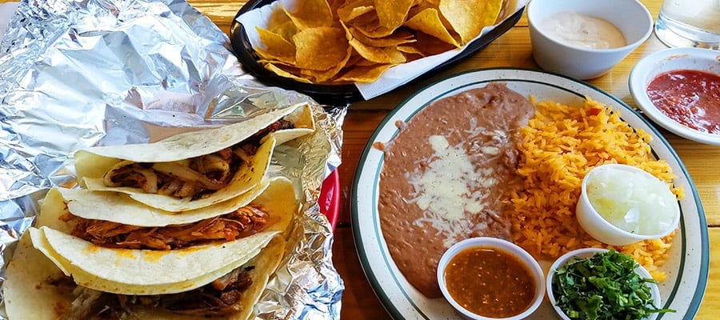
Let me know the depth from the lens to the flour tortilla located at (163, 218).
The flour tortilla located at (163, 218) appears at a camera distance of 443 millimetres.
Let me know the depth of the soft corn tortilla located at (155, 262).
The soft corn tortilla located at (155, 262) appears at a camera distance of 424 millimetres.
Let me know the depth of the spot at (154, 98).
The spot at (154, 98) appears at a camera distance of 544 millimetres.
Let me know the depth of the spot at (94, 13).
The spot at (94, 13) appears at a camera distance of 561 millimetres.
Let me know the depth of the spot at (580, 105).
The spot at (580, 105) appears at a camera distance of 577 millimetres.
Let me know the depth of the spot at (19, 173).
The spot at (19, 173) appears at a camera distance of 476 millimetres.
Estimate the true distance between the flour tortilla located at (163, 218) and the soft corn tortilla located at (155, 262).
Straight-line distance, the flour tortilla located at (163, 218) to the soft corn tortilla located at (155, 262): 30 millimetres.
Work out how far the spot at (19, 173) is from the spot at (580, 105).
The real-world distance between the spot at (19, 173) and the spot at (580, 105) is approximately 410 millimetres.
